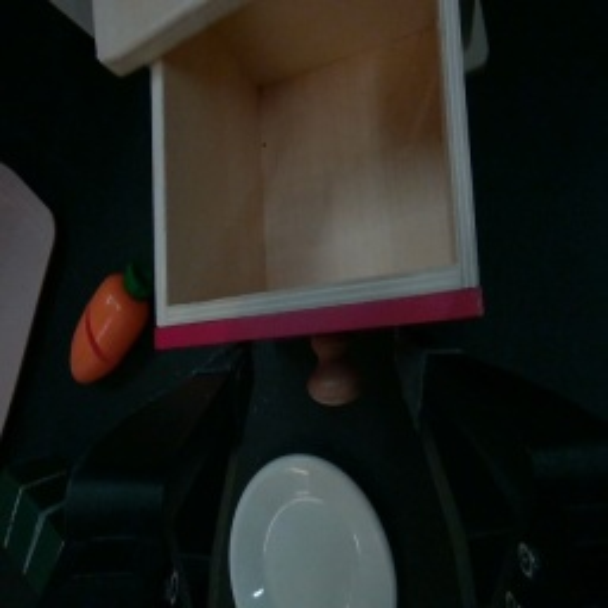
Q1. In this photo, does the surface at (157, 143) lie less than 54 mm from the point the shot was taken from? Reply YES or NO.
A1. NO

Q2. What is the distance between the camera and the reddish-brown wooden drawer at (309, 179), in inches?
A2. 7.9

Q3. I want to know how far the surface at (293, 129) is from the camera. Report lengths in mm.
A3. 205

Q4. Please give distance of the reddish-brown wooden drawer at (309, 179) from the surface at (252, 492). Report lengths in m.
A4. 0.131

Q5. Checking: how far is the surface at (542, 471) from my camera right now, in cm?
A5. 7.0

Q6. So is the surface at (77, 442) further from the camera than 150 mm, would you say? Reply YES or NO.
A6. YES

